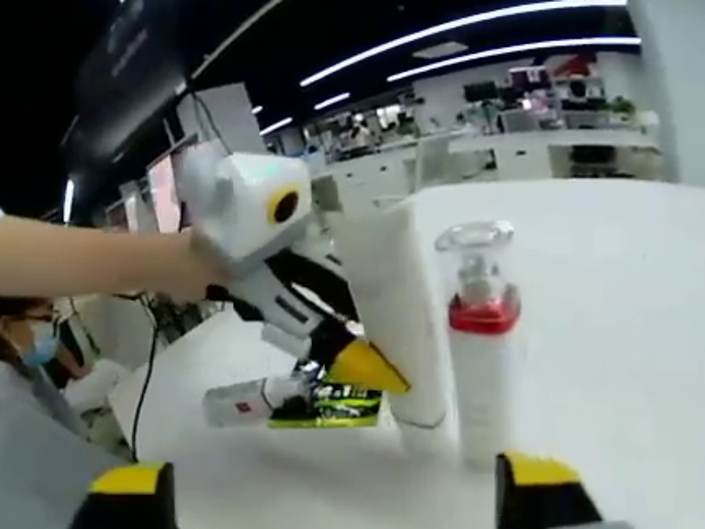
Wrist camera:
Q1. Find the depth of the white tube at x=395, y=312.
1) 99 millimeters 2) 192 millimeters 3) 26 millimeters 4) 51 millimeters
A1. 2

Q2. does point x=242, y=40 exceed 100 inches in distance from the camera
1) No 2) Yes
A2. 2

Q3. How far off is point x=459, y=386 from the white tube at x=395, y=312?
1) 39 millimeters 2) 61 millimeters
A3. 2

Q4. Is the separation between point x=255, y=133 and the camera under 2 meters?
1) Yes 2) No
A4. 2

